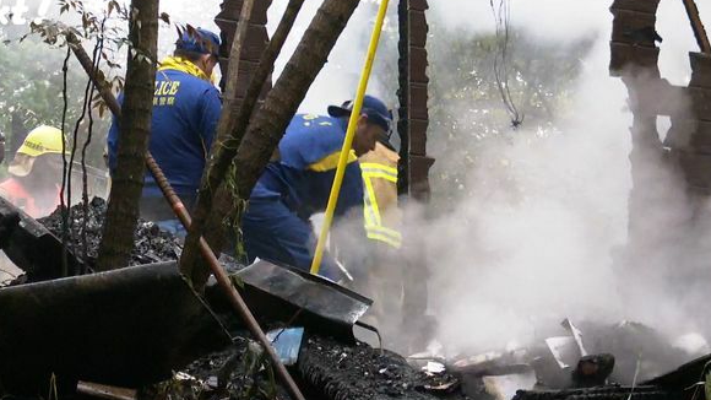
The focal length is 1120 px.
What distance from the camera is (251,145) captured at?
12.7ft

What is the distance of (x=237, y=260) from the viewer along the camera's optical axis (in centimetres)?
582

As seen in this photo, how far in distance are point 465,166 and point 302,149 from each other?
15.2 metres

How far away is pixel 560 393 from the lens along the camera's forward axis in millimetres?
4191

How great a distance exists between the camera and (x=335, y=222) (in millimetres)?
8350

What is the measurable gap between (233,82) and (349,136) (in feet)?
9.85

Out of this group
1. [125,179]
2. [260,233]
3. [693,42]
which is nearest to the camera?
[125,179]

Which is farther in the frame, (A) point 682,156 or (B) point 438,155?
(B) point 438,155

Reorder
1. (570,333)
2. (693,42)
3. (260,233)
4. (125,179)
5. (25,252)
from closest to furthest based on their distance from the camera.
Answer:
1. (125,179)
2. (25,252)
3. (570,333)
4. (260,233)
5. (693,42)

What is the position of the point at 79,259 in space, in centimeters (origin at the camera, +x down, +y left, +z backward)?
(25, 117, -474)

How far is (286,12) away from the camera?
12.0ft

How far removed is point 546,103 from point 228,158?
65.1 ft

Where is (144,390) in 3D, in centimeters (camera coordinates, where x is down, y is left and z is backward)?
(65, 72, -383)

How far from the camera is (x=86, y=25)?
4167 millimetres

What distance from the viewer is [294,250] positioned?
758cm

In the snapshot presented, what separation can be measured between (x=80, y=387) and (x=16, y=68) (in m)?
22.9

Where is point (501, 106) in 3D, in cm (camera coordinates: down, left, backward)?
(-203, -317, -2431)

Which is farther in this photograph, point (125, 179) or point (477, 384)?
point (477, 384)

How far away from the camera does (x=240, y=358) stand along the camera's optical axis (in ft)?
13.7

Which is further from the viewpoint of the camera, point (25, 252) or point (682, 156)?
point (682, 156)

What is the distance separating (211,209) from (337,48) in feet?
40.8

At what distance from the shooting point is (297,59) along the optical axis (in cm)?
381

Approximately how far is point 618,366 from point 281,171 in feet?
9.90
